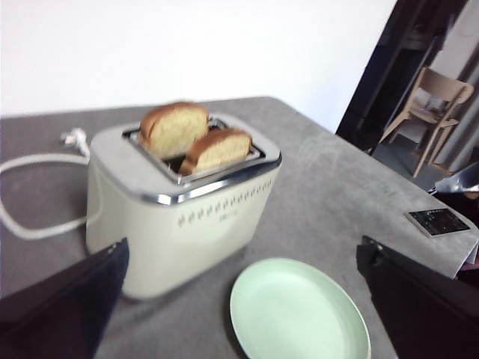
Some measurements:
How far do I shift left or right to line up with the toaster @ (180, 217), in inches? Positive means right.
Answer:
-2.8
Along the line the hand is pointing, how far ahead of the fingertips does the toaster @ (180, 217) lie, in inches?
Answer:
8.8
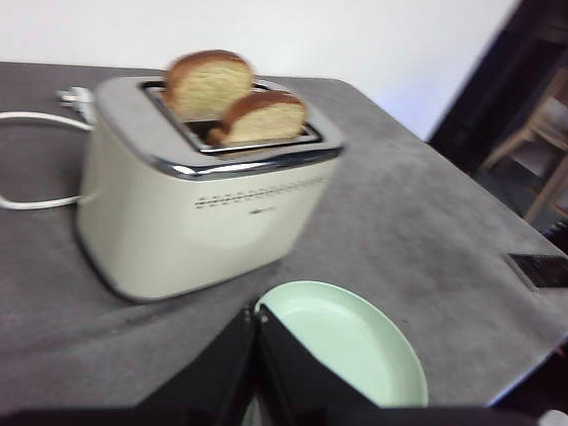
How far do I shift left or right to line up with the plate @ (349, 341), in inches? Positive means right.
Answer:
4.2
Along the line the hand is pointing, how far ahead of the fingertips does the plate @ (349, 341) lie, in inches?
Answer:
12.9
